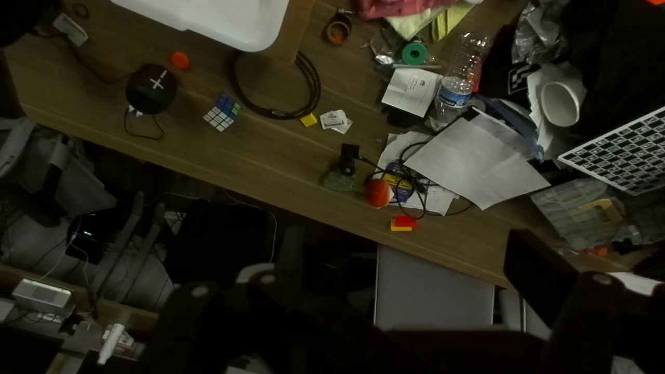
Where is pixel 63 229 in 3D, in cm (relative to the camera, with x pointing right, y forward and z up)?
(-190.8, 269.0, -28.8)

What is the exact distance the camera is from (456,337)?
93 millimetres

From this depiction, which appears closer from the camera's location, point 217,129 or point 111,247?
point 217,129

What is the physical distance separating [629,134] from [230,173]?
0.961m

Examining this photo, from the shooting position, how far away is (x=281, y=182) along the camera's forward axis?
1.142m

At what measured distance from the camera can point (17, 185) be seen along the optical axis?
1357mm

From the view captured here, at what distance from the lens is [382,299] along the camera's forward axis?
1.416 metres

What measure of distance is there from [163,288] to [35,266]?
0.819 metres

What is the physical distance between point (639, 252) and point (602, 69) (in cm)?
82.2

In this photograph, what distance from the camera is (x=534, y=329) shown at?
1.474 m

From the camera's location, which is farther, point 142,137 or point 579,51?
point 142,137

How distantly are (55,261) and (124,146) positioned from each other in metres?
1.980

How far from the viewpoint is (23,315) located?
234.8cm

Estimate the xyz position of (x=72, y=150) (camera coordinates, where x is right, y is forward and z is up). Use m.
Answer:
(-1.092, 1.595, 0.162)

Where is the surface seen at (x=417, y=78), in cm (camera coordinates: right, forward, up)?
(17.2, 78.6, 22.9)

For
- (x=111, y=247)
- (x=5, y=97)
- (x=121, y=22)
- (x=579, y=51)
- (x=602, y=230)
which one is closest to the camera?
(x=579, y=51)

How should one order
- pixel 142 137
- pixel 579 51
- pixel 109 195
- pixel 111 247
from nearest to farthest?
pixel 579 51, pixel 142 137, pixel 109 195, pixel 111 247

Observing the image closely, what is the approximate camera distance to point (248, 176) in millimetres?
1142

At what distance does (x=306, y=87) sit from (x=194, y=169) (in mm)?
488

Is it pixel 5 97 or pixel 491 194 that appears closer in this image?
pixel 491 194

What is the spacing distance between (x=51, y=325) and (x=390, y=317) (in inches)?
87.20

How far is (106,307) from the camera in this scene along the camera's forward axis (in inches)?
87.36

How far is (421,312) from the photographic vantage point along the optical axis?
55.65 inches
